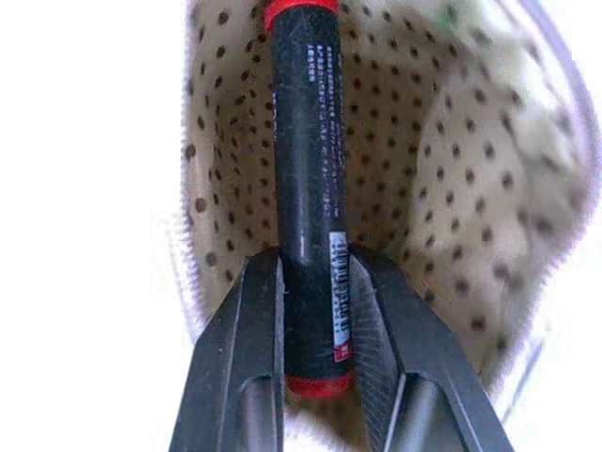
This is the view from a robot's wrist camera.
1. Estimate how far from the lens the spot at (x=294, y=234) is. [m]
I'd estimate 0.091 meters.
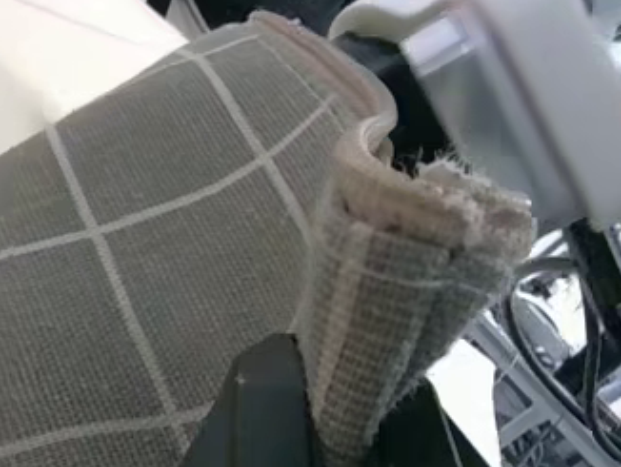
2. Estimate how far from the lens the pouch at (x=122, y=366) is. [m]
I'd estimate 0.117 meters.
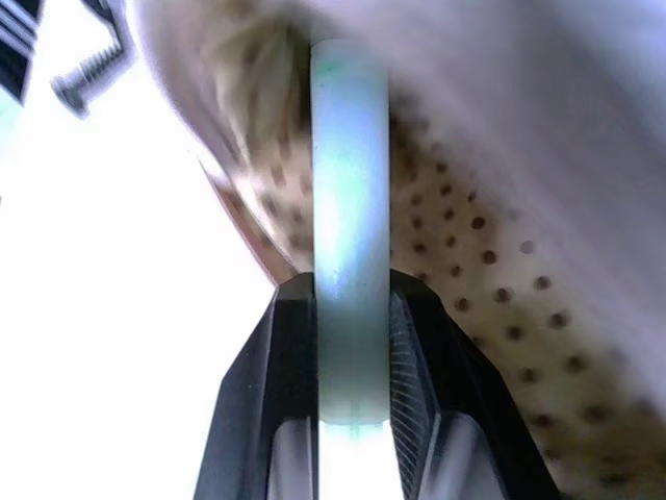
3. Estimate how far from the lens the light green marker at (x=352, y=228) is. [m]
I'd estimate 0.080 meters.
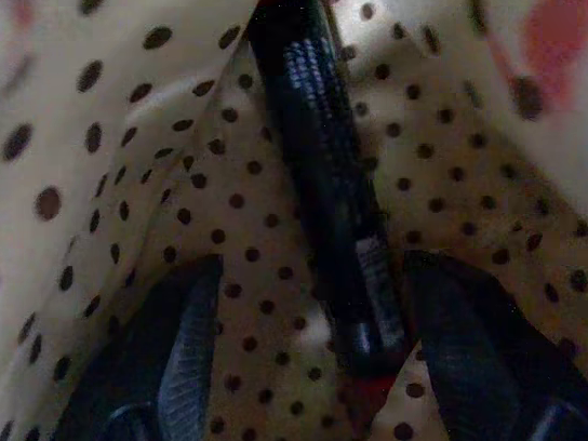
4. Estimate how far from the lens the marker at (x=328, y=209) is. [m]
I'd estimate 0.098 meters.
